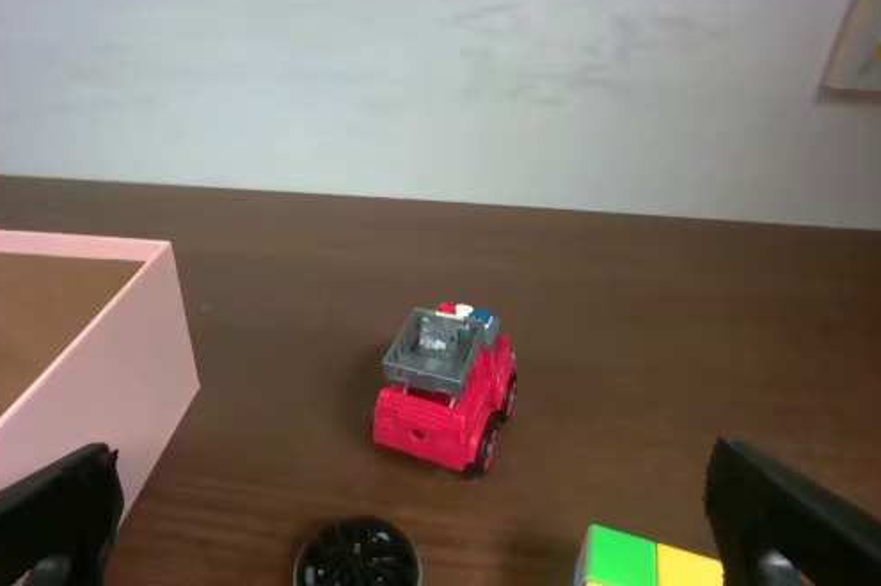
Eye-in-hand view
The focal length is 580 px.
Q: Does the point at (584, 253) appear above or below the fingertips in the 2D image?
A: above
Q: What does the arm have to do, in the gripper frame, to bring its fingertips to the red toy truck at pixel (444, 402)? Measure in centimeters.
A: 2.2 cm to the right, then 10.4 cm down, then 15.3 cm forward
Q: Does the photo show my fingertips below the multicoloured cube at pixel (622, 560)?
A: no
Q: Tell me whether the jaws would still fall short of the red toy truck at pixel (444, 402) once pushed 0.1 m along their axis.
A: yes
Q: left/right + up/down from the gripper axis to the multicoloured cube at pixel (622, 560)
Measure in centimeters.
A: 8.1 cm to the right, then 11.2 cm down
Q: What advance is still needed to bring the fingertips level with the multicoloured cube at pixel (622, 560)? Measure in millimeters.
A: 72 mm
